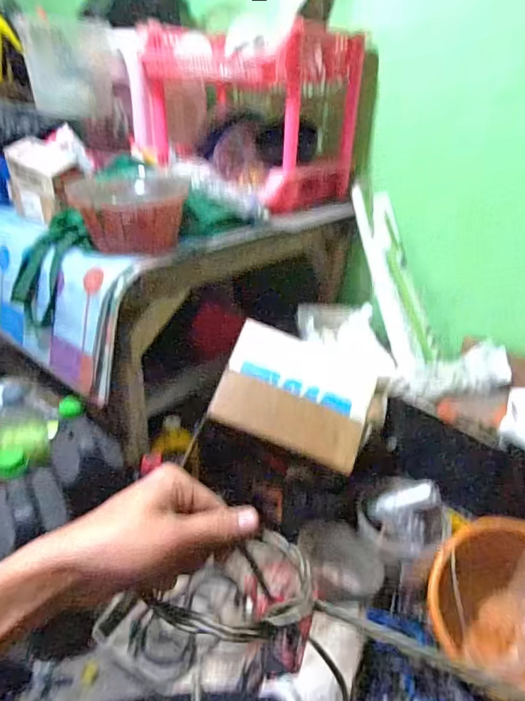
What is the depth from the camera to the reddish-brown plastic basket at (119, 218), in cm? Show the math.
Edge pixels: (65, 193), (188, 193)
Physical size across the line of sight: about 21.7 cm
Apparent size = 188 - 65 = 123 px
Focal length: about 480 px
Depth = focal length * physical size / apparent size = 480 * 21.7 / 123 = 84.7 cm
